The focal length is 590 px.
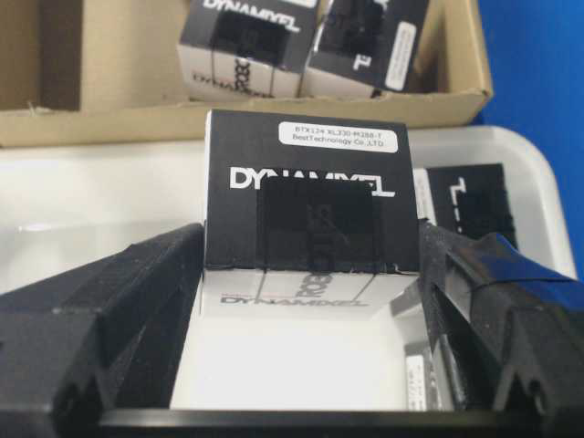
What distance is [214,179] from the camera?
146 mm

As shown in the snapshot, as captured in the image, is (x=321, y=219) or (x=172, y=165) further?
(x=172, y=165)

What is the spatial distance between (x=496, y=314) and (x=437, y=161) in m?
0.191

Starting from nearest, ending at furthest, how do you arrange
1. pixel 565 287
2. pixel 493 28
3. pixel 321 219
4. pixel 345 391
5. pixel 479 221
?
pixel 565 287, pixel 321 219, pixel 479 221, pixel 345 391, pixel 493 28

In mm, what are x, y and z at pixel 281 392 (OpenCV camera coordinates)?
(-4, 78, 281)

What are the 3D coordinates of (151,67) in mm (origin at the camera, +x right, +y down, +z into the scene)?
(-74, -86, 320)

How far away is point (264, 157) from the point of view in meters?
0.149

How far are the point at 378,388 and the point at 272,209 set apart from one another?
167 millimetres

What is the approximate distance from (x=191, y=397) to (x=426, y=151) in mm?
159

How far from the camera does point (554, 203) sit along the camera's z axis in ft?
0.916

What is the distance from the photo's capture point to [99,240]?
29.3cm

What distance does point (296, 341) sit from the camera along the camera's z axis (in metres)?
0.287

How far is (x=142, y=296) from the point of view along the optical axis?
0.359 feet

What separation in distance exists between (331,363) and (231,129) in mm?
167

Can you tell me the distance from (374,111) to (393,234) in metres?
0.122

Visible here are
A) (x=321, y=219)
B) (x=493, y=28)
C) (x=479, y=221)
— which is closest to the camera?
(x=321, y=219)

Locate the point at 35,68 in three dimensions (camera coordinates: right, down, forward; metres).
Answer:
(-0.132, -0.082, 0.307)

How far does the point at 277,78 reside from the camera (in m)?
0.276

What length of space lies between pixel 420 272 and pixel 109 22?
25.6 centimetres

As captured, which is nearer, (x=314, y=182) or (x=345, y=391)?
(x=314, y=182)

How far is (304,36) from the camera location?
274mm

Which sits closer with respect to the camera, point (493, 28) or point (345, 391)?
point (345, 391)

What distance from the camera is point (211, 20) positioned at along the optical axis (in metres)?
0.273
